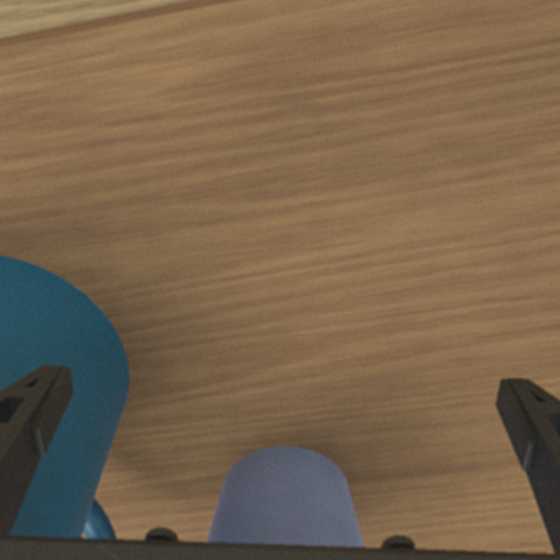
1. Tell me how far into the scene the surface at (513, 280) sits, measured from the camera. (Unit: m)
It's about 0.21 meters away.
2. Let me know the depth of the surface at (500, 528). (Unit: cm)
Roughly 27 centimeters.
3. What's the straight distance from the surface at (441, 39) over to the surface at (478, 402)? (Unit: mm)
It's about 130 millimeters.
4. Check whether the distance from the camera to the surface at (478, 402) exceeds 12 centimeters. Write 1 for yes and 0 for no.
1
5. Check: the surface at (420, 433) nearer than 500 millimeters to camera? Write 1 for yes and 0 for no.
1
